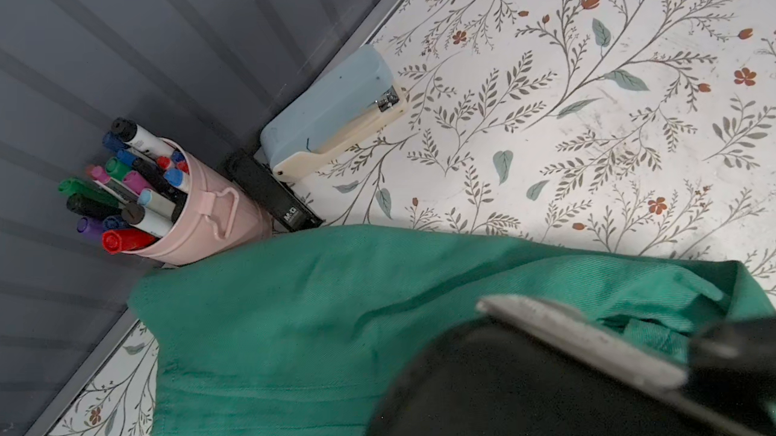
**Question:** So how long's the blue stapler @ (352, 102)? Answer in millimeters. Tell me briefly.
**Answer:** The length of the blue stapler @ (352, 102) is about 141 mm.

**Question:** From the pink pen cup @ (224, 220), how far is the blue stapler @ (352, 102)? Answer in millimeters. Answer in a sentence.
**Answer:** The vector from the pink pen cup @ (224, 220) to the blue stapler @ (352, 102) has a length of 153 mm.

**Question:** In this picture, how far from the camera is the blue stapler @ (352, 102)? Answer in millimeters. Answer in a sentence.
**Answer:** Along the camera's viewing axis, the blue stapler @ (352, 102) is 377 mm out.

